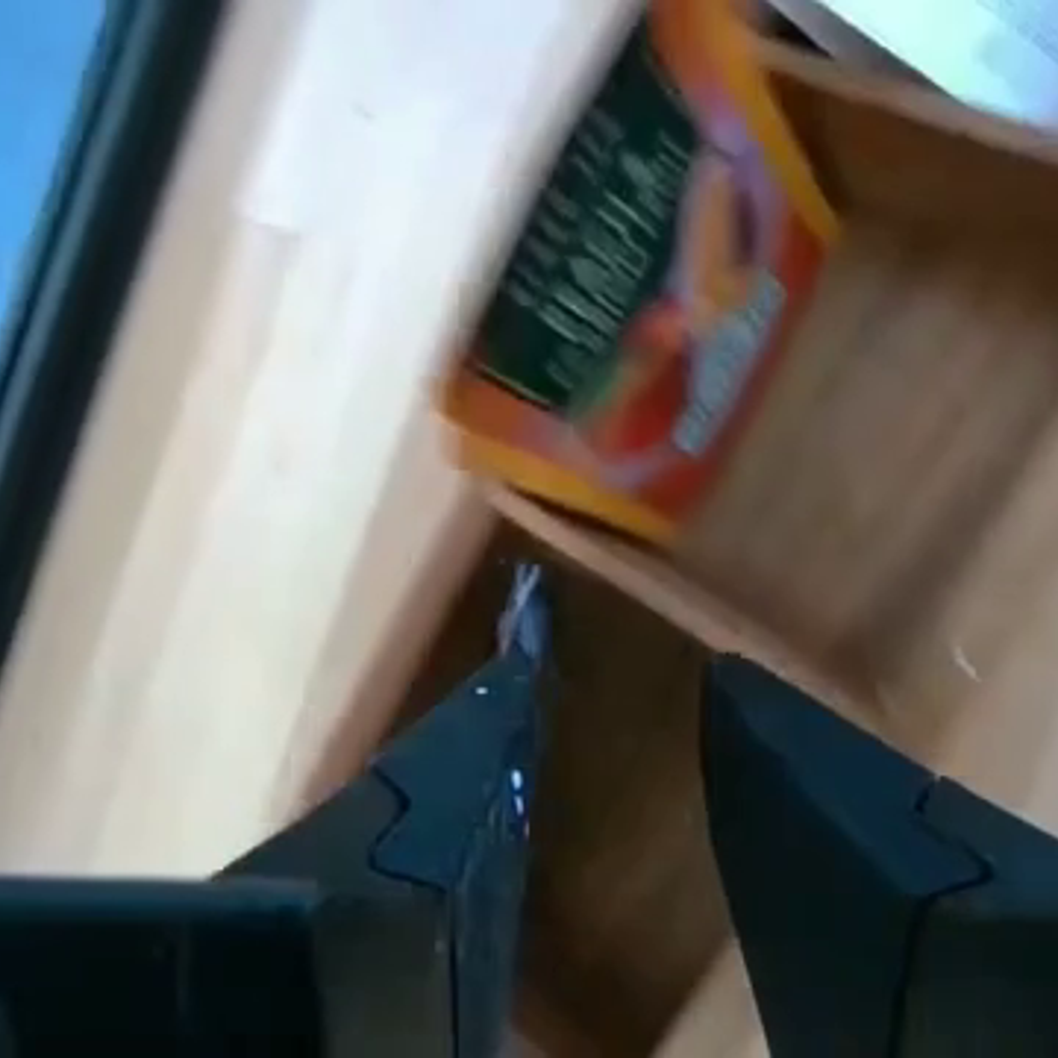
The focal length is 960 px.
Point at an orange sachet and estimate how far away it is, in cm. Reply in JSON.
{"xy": [639, 295], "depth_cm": 14.8}
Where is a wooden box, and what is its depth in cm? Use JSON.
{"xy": [891, 383], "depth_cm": 16.4}
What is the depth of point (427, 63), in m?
0.217
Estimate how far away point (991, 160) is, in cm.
14.3
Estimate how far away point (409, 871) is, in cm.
6.0
